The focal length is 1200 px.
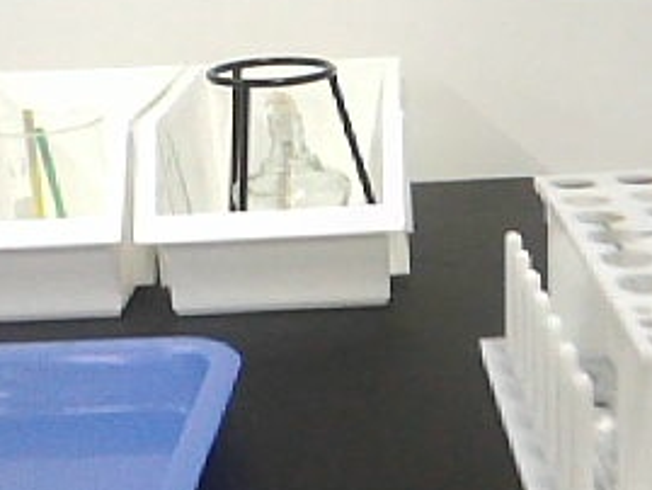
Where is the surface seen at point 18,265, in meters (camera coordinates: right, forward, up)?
(-0.178, 0.722, -0.013)

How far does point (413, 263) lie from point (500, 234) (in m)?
0.078

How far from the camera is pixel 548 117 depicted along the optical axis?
94.9 centimetres

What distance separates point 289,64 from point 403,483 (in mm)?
370

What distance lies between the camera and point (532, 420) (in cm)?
54.2

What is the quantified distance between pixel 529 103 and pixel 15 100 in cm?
38.9

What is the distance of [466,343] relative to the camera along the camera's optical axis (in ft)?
2.143

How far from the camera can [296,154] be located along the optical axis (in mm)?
790

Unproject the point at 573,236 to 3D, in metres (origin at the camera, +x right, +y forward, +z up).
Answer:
(0.108, 0.516, 0.004)

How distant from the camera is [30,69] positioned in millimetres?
971

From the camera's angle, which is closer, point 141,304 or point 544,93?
point 141,304

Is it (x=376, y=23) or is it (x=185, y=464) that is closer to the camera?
(x=185, y=464)

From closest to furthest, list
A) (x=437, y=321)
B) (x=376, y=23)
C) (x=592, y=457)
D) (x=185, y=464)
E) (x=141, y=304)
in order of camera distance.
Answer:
(x=592, y=457) → (x=185, y=464) → (x=437, y=321) → (x=141, y=304) → (x=376, y=23)

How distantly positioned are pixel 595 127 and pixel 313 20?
0.782ft

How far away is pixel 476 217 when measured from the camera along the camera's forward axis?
867 mm

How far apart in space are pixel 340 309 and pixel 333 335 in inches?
1.61

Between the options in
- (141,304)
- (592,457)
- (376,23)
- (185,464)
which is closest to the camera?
(592,457)

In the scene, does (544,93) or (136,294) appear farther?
(544,93)

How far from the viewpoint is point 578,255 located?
1.656 feet

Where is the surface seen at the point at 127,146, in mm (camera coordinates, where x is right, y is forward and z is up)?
(-114, 716, 57)

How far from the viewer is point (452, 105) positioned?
95.3 cm

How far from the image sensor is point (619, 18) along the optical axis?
0.920 meters

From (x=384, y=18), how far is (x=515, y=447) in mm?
488
